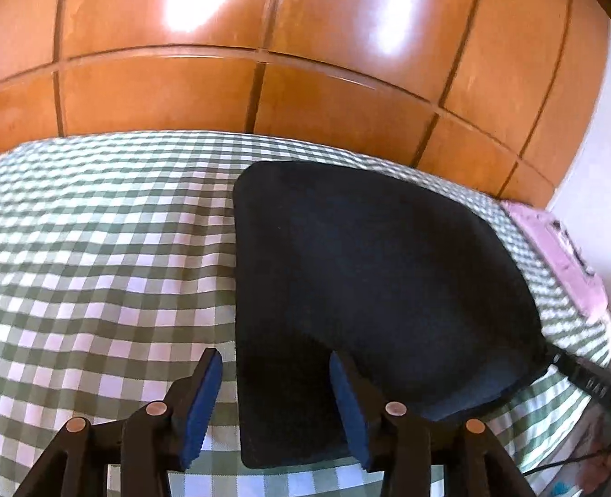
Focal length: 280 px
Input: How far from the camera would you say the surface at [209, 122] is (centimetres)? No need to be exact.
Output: Depth: 46 cm.
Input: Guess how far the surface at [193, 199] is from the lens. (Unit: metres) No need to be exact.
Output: Around 0.28 m.
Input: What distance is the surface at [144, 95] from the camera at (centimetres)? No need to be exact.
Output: Depth: 38 cm.
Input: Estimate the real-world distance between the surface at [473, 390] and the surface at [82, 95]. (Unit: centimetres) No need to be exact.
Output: Around 65 cm.
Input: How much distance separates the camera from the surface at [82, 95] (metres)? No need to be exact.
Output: Maybe 0.33 m.
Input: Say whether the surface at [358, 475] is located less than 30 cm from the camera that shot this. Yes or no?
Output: Yes.
